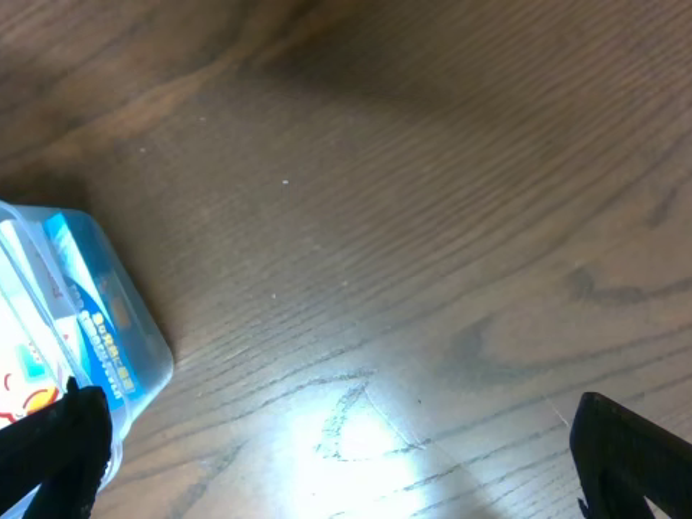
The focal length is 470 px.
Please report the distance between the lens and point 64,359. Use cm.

22.9cm

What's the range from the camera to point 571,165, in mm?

251mm

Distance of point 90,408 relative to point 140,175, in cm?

19.4cm

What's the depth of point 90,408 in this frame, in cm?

8.8cm

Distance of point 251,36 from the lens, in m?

0.246m

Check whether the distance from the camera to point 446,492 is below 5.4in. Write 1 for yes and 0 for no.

0

